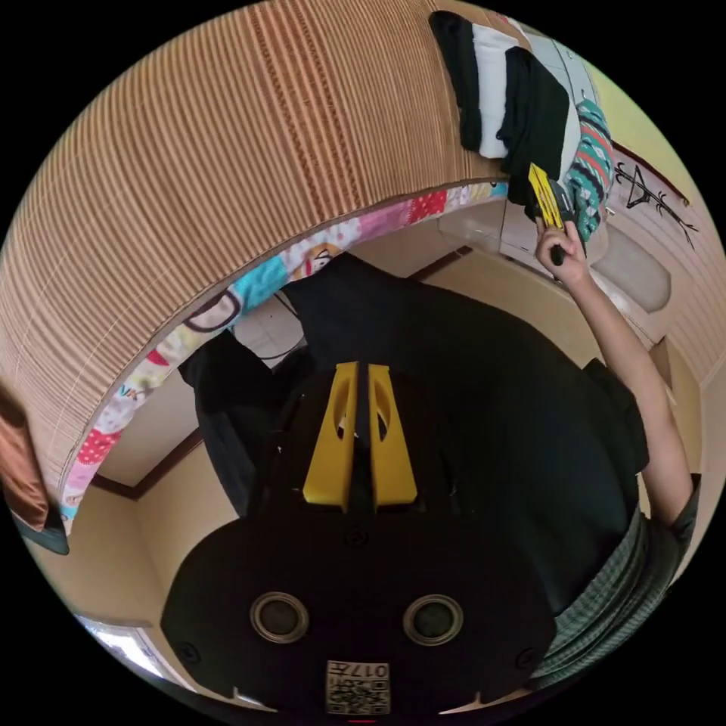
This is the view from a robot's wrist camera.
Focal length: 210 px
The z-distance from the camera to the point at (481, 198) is 40.9 centimeters.
